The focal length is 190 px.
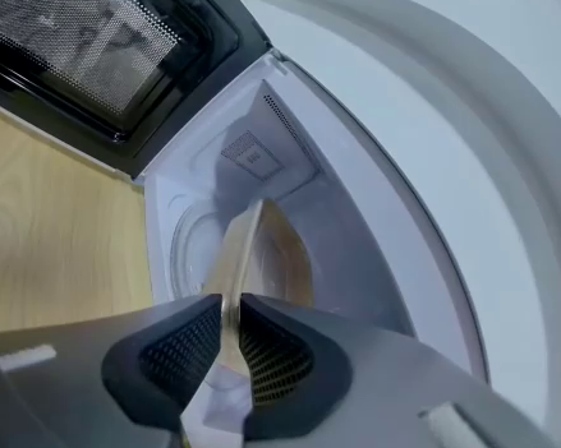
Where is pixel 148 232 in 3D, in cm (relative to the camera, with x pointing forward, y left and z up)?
(19.9, 15.8, -1.4)

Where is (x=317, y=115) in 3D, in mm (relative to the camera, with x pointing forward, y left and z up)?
(128, -29, 76)

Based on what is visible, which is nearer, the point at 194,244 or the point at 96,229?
the point at 96,229

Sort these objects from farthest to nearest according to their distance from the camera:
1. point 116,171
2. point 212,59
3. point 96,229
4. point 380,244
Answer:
point 116,171, point 96,229, point 212,59, point 380,244

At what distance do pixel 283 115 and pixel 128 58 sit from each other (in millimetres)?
181

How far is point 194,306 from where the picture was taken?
88 millimetres

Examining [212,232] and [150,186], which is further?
[212,232]

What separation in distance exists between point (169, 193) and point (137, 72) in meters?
0.152

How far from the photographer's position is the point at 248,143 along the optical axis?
0.909 feet

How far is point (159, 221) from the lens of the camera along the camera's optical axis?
0.640 ft

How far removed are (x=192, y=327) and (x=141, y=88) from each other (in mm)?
222

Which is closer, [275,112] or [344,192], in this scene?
[344,192]

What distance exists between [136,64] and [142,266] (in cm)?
22.6

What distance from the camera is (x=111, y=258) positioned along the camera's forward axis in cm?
15.9

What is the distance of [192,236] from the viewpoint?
0.228 m

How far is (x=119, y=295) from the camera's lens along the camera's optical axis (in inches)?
5.97

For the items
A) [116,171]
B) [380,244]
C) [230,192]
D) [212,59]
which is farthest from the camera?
[230,192]

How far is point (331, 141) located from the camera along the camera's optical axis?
0.398 ft

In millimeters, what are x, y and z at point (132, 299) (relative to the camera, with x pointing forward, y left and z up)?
(164, 154, -87)

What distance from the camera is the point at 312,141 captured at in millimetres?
132

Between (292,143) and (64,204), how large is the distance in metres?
0.310

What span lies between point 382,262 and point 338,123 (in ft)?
0.294

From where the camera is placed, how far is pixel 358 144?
0.113 metres
